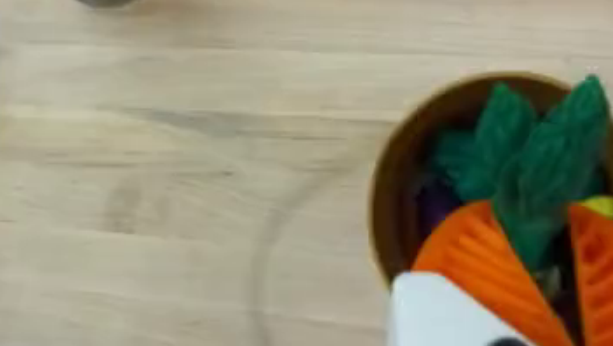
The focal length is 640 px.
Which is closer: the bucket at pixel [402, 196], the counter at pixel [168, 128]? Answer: The bucket, it seems.
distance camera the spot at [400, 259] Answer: It's roughly 35.3 cm from the lens.
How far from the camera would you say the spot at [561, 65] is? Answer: Maybe 40.9 cm.
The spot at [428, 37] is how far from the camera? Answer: I'd say 44.1 cm.
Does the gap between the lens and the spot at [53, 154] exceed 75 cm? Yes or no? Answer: No.
